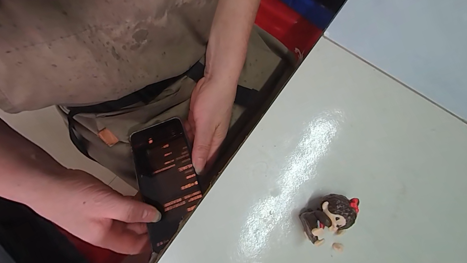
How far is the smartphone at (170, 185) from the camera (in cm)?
25.5
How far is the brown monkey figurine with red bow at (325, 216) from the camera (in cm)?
15.1
